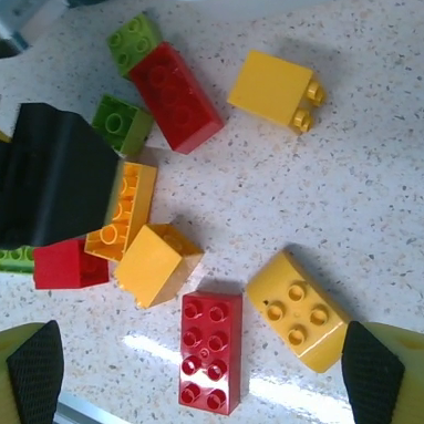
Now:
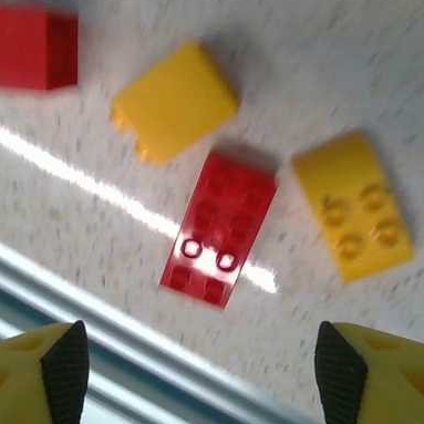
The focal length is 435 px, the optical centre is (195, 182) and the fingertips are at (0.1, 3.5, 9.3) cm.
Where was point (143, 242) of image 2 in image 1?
[172, 376]
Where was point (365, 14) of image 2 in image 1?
[258, 174]
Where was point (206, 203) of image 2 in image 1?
[190, 328]
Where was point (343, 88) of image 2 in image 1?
[263, 223]
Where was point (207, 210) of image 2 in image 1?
[192, 334]
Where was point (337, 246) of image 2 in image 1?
[288, 336]
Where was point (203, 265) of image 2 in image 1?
[200, 379]
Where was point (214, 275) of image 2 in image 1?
[209, 385]
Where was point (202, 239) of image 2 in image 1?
[194, 358]
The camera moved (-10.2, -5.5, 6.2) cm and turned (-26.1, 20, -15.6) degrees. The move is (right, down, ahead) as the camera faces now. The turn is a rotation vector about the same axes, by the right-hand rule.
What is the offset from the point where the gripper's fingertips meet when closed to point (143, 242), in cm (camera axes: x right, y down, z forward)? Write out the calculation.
Same point in image 1: (172, 376)
Lens distortion: small
Corrected for the turn = (172, 376) rotated by (26.1, -20, 15.6) degrees = (-8, 140)
Parallax in x = -8 - 143 = -151 px
Pixels from centre = -8 - 195 = -203 px
Depth = (focal length * move right - pixels from centre * move ahead) / parallax = (435 * (-10.2) - (-203) * 6.2) / (-151) = (-4437 - (-1258.6)) / (-151) = -3178.4 / (-151) = 21.0 cm
Right of the camera = (x - centre x) * depth / focal length = (143 - 195) * 21.0 / 435 = -2.5 cm
Down from the camera = (y - centre y) * depth / focal length = (242 - 182) * 21.0 / 435 = 2.9 cm
Offset = (right, down, depth) - fingertips = (-2.5, 2.9, 21.0) - (0.1, 3.5, 9.3) = (-2.6, -0.6, 11.7) cm
Between the fingers? no
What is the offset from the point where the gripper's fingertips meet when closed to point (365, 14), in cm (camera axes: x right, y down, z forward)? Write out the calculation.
Same point in image 1: (258, 174)
Lens distortion: small
Corrected for the turn = (258, 174) rotated by (26.1, -20, 15.6) degrees = (132, -44)
Parallax in x = 132 - 365 = -233 px
Pixels from centre = 132 - 195 = -63 px
Depth = (focal length * move right - pixels from centre * move ahead) / parallax = (435 * (-10.2) - (-63) * 6.2) / (-233) = (-4437 - (-390.6)) / (-233) = -4046.4 / (-233) = 17.4 cm
Right of the camera = (x - centre x) * depth / focal length = (365 - 195) * 17.4 / 435 = 6.8 cm
Down from the camera = (y - centre y) * depth / focal length = (14 - 182) * 17.4 / 435 = -6.7 cm
Offset = (right, down, depth) - fingertips = (6.8, -6.7, 17.4) - (0.1, 3.5, 9.3) = (6.7, -10.2, 8.1) cm
Between the fingers? no
